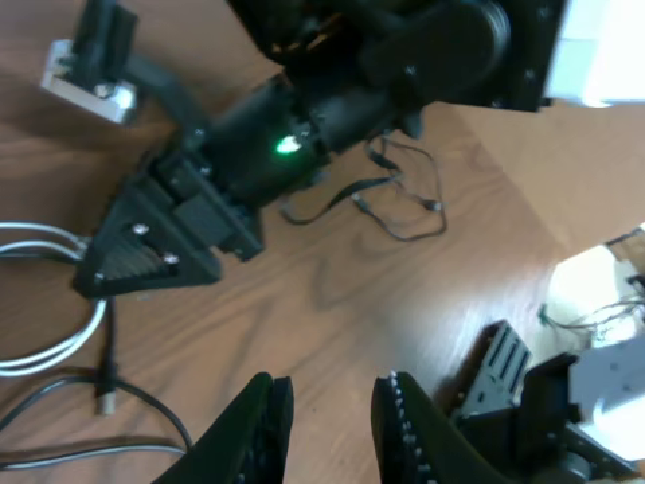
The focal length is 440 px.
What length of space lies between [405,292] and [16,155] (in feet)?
1.288

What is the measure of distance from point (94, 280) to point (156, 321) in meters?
0.101

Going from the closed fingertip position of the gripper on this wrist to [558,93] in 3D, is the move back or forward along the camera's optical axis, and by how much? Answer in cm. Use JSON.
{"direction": "forward", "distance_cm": 8.0}

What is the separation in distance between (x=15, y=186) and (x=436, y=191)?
522 mm

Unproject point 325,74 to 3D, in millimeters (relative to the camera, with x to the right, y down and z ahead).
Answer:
(2, -82, 213)

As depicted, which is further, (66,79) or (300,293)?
(300,293)

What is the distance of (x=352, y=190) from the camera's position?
1.780ft

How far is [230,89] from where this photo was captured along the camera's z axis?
19.69 inches

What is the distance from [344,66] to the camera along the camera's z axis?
0.694 feet

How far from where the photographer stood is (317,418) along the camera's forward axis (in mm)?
371

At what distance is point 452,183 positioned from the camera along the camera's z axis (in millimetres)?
699

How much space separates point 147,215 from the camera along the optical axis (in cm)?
21.1

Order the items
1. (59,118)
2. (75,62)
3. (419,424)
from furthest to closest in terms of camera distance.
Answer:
(59,118), (75,62), (419,424)

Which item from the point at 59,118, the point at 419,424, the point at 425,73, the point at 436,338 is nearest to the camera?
the point at 419,424

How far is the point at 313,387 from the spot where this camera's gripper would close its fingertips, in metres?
0.303

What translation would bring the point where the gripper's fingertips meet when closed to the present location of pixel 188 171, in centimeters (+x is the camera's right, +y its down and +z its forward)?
(-6.3, -6.7, 10.8)

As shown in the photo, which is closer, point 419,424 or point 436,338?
point 419,424

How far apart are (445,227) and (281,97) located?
1.492 ft

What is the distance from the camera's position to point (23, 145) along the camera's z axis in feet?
1.107

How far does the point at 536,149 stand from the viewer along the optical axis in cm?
80.3

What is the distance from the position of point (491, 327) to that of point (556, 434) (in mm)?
276

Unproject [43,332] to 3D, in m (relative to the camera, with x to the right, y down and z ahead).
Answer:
(-0.182, 0.059, 0.288)

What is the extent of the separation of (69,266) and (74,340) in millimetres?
55

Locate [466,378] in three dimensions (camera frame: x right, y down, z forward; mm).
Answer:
(167, 157, 496)

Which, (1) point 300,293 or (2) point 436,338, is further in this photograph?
(2) point 436,338

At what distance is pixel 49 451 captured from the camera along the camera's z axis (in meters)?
0.262

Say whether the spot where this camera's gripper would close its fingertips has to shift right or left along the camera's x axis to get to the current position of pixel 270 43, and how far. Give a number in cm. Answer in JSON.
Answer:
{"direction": "left", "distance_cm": 2.6}
